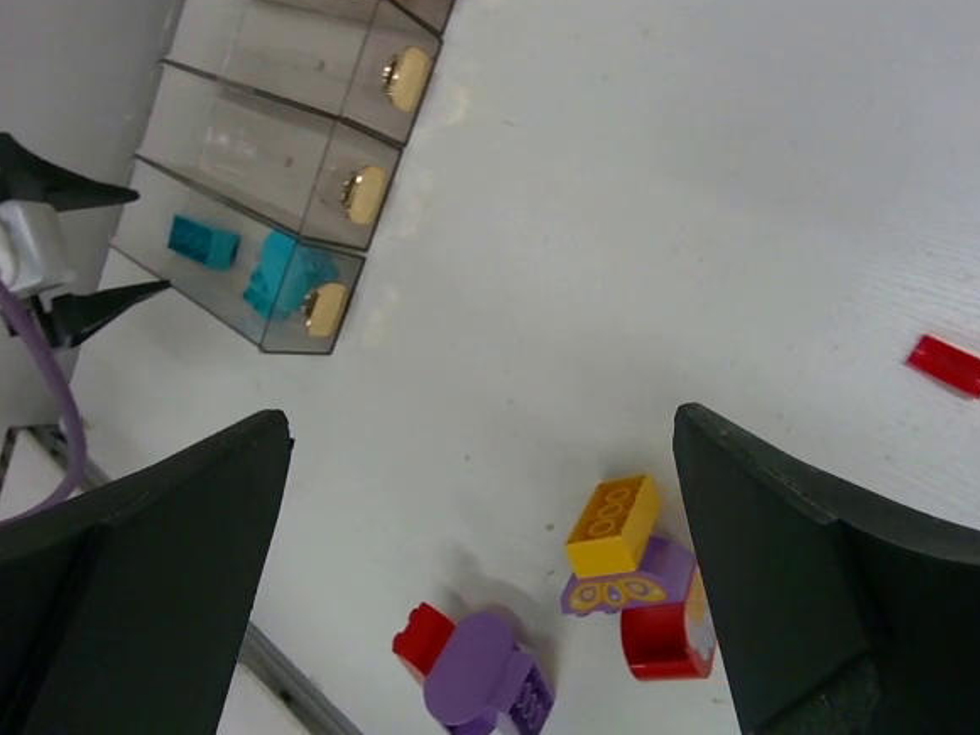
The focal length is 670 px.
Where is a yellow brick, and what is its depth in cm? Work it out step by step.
Position in the image: (607, 544)
Opposite edges: (581, 514), (648, 539)
Apparent size = √((648 - 581)² + (539 - 514)²) = 72 px
Real size ≈ 3.6 cm
Depth = focal length · real size / apparent size = 670 · 3.6 / 72 = 33.5 cm
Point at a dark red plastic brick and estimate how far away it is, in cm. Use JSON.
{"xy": [960, 370], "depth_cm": 29.0}
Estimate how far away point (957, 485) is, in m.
0.298
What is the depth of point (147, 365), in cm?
61.3
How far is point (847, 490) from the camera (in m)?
0.093
